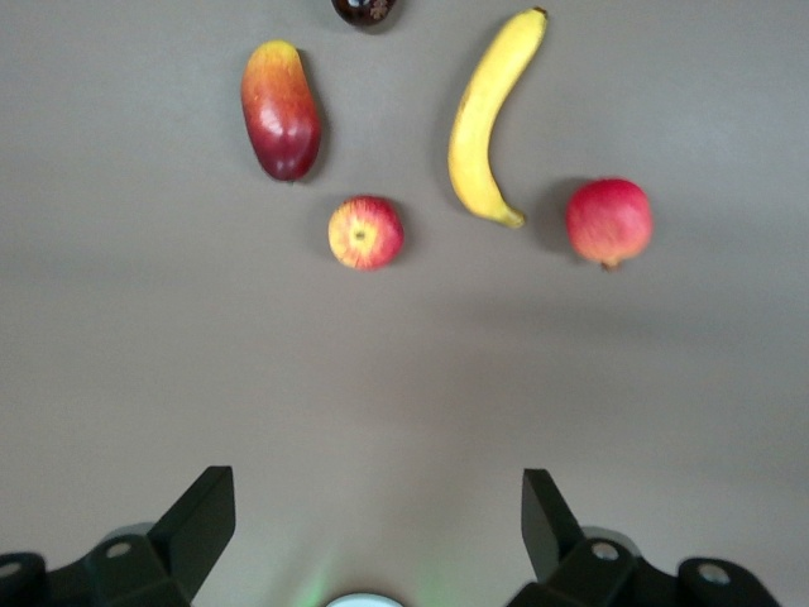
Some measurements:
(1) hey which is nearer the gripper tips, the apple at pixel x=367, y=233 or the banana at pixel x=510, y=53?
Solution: the apple
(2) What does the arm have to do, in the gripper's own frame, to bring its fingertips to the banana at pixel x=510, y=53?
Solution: right 3.8 inches; up 10.2 inches; forward 11.1 inches
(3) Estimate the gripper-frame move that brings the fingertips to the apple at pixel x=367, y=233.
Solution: left 1.1 inches; up 4.2 inches; forward 11.8 inches
